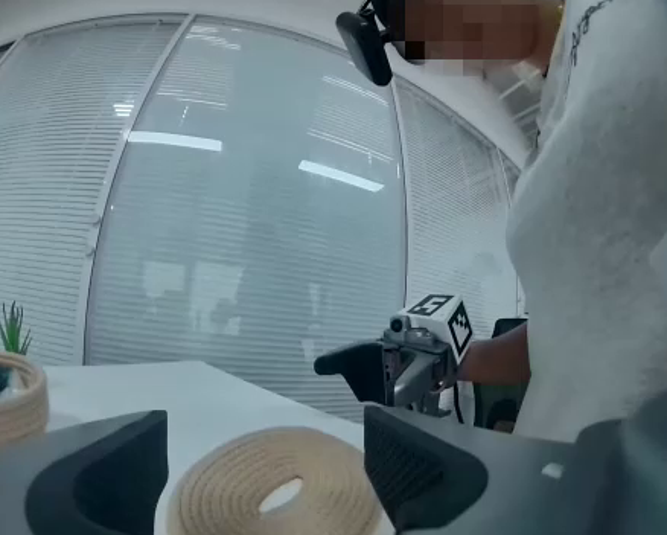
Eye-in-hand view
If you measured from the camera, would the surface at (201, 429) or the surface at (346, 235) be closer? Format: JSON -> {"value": "surface at (201, 429)"}
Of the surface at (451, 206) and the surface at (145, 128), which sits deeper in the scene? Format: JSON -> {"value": "surface at (451, 206)"}
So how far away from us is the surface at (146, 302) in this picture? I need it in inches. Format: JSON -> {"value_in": 19.7}
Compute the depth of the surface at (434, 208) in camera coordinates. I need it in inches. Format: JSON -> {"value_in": 43.8}
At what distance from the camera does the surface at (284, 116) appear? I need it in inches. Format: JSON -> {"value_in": 32.2}
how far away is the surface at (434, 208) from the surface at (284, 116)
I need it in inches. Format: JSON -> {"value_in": 30.7}
